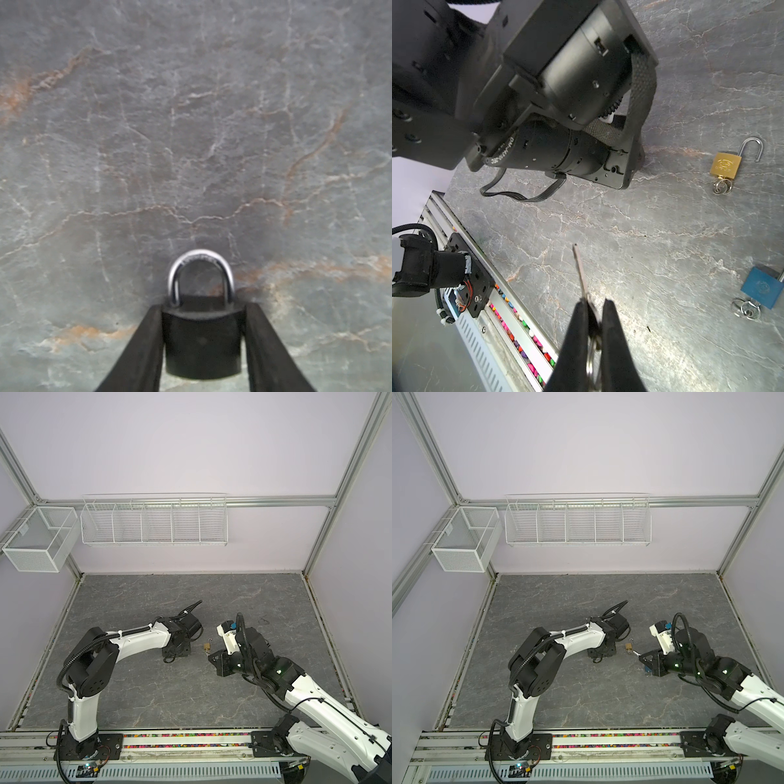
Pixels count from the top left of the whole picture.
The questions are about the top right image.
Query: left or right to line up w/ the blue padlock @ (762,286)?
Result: Right
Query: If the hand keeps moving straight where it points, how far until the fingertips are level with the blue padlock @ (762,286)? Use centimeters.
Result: 7.5 cm
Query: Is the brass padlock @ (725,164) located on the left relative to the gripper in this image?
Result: No
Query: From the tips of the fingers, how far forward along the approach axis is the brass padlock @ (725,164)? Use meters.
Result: 0.160 m
